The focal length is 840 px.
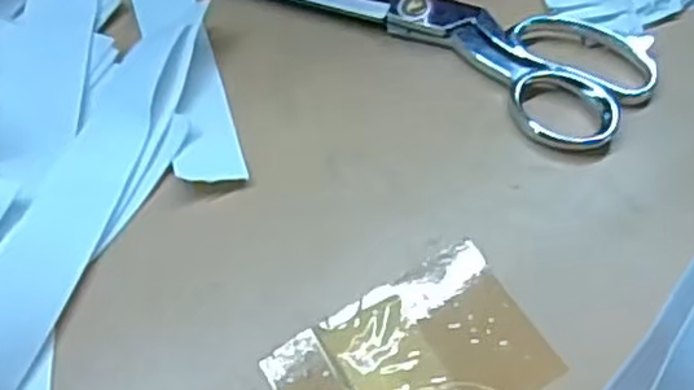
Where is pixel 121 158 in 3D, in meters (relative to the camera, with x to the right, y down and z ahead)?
(-0.098, -0.016, 0.380)

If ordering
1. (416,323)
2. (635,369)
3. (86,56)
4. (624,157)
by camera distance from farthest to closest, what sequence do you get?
(86,56) → (624,157) → (416,323) → (635,369)

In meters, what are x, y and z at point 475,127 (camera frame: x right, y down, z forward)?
(0.060, -0.031, 0.390)

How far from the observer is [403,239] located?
1.174 feet

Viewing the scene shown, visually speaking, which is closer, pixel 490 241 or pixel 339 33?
pixel 490 241

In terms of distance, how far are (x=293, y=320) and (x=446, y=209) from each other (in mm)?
82

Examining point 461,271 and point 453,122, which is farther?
point 453,122

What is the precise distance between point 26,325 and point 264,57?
0.168m

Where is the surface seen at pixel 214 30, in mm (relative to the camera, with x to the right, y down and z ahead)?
(-65, -81, 427)

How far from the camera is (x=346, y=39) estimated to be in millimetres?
426

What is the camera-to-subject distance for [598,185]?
1.198 feet

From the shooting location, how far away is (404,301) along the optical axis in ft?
1.119

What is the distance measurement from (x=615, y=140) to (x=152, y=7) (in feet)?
0.779

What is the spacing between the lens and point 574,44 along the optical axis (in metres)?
0.413

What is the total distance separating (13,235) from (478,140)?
20.1 centimetres

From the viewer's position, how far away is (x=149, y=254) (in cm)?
36.0

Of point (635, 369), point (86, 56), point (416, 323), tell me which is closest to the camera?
point (635, 369)

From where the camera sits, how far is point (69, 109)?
39.5 cm

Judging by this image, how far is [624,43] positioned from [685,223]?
0.106m

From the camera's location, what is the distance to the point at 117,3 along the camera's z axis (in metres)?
0.435

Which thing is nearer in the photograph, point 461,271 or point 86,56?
point 461,271

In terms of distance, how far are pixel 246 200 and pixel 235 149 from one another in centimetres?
2.7

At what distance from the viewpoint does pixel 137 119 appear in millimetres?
392
